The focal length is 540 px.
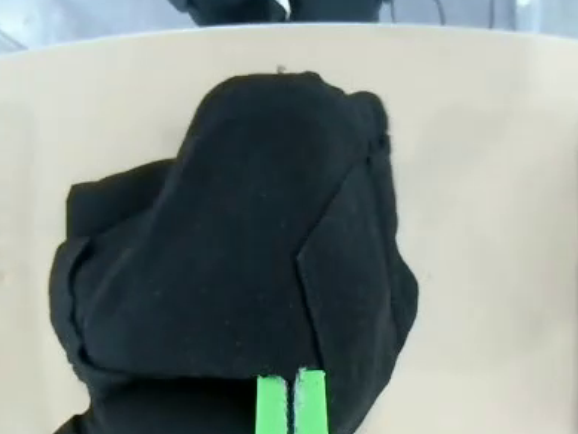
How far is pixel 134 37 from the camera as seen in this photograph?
16.41 inches

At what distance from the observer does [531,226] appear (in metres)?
0.420

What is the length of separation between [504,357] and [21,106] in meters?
0.457

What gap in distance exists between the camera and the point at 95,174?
0.413 m

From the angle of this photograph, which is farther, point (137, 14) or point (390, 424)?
point (137, 14)

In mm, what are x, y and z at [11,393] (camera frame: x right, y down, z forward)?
(-242, 145, 407)

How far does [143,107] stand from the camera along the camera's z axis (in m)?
0.415

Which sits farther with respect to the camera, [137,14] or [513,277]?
[137,14]

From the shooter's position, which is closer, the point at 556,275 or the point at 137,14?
the point at 556,275

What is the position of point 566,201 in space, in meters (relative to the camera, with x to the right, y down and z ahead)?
(0.237, -0.018, 0.422)

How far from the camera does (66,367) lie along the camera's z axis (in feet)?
1.338

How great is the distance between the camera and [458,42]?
423 millimetres

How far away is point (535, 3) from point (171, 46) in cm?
113.9

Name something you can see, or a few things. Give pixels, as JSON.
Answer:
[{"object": "black garment", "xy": [238, 277]}]

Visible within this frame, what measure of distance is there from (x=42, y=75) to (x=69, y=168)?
0.086 meters

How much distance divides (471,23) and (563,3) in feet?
0.888

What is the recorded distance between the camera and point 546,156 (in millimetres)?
422

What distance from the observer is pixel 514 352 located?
41.7cm
